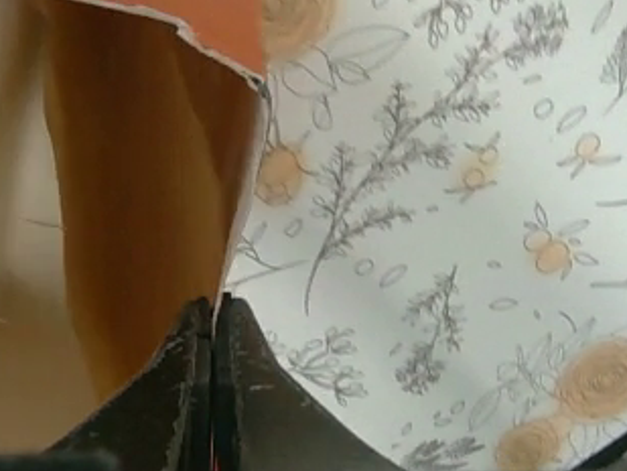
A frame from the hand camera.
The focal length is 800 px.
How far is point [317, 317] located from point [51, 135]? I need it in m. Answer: Estimated: 0.115 meters.
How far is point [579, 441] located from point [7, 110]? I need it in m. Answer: Estimated: 0.260 meters.
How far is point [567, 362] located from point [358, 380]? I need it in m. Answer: Estimated: 0.083 meters.
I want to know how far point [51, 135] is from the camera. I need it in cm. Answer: Depth: 22.5 centimeters.
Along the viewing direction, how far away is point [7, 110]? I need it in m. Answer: Somewhere near 0.216 meters.
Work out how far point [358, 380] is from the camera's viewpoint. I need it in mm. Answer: 304 millimeters or so.
